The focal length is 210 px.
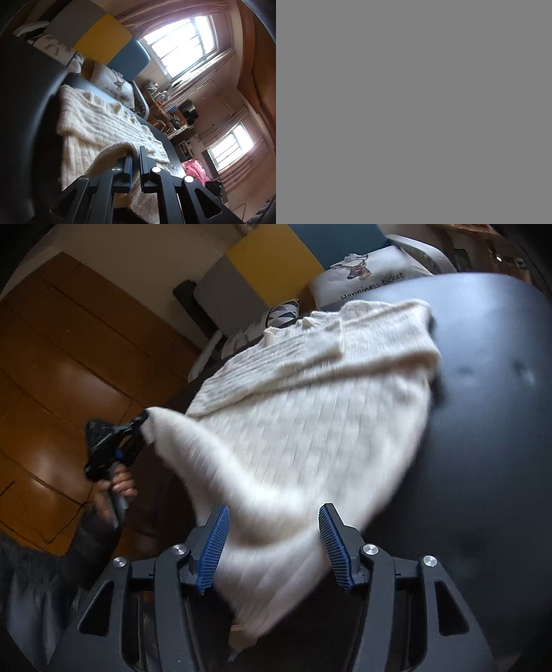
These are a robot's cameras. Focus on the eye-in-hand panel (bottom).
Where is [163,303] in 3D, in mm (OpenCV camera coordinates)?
(-882, -1227, 1205)

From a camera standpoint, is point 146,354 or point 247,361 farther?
point 146,354

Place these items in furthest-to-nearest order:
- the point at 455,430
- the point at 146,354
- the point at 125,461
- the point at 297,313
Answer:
the point at 146,354 > the point at 297,313 > the point at 125,461 > the point at 455,430

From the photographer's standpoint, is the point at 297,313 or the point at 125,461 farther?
the point at 297,313

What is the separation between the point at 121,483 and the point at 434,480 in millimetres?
436

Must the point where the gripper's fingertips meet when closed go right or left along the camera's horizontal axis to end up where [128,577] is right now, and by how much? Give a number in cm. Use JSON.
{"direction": "left", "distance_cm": 5.4}

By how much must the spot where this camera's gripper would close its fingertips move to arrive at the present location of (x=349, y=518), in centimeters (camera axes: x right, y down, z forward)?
(5.7, 1.2, 2.1)

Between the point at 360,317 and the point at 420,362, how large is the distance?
14.9 cm

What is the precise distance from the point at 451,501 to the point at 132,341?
5.983 feet

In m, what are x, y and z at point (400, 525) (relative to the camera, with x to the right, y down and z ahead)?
(0.097, 0.053, 0.135)

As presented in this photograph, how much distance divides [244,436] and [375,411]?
0.177 metres

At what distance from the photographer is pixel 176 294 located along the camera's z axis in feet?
3.403

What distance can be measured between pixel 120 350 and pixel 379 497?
171.8cm

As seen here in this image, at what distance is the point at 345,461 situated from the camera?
6.99 inches

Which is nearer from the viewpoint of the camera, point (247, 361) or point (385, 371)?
point (385, 371)

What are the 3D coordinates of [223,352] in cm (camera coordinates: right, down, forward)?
(-25.9, -53.7, 99.8)

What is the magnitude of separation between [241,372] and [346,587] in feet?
1.284

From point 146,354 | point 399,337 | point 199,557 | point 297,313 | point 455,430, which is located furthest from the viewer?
point 146,354

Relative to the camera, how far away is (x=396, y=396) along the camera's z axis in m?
0.170

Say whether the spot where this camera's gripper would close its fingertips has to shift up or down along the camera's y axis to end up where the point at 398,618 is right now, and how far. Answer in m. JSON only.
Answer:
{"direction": "down", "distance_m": 0.079}

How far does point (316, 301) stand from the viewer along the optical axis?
2.255 feet

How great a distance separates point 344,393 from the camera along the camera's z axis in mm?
216

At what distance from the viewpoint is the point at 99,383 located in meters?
0.998

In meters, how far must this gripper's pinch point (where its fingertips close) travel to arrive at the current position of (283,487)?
0.078

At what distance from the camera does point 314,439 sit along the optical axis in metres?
0.213

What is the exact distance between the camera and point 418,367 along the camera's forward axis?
0.527ft

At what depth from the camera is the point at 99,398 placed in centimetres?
100.6
